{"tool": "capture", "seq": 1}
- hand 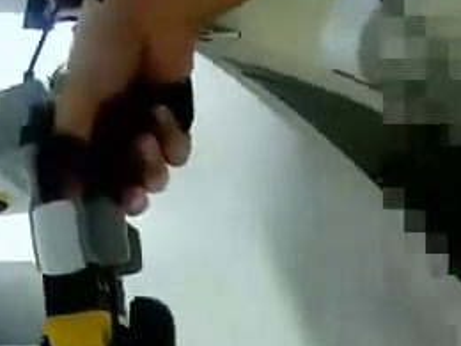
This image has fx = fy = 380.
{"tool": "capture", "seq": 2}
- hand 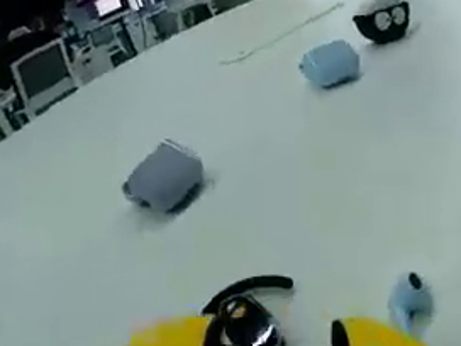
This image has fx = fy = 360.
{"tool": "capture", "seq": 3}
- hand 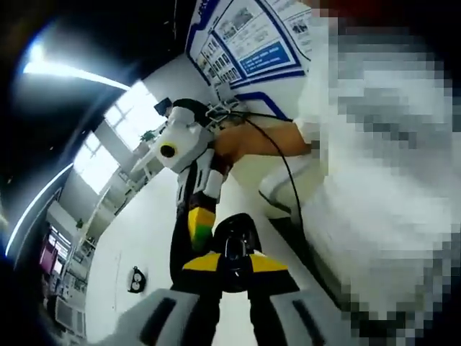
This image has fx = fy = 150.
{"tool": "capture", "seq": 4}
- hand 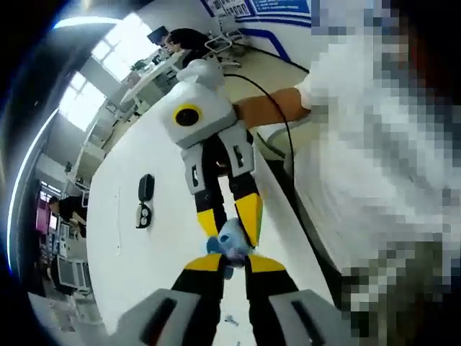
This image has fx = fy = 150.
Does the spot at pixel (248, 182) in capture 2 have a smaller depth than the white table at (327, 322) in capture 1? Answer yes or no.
No

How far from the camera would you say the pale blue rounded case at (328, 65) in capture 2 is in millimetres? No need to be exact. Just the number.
301

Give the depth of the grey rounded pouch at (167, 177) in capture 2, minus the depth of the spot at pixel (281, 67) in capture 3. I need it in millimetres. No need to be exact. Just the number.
-1078

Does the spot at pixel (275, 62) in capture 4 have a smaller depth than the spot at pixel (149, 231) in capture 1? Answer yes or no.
No

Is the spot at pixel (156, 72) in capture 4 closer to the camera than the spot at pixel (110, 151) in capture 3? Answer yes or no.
Yes

